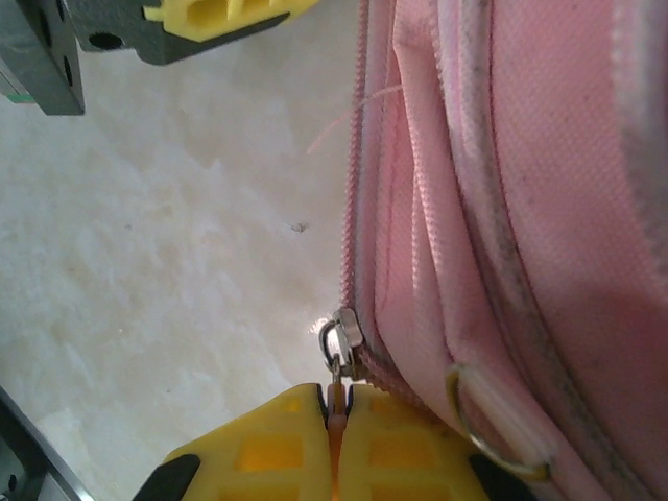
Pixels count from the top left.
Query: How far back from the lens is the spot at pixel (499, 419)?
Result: 61mm.
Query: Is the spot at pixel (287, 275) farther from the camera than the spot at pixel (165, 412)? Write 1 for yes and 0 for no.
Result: 0
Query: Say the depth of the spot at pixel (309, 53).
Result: 139mm.
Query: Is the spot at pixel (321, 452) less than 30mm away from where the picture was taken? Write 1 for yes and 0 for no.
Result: 0
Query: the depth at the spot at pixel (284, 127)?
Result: 145mm.
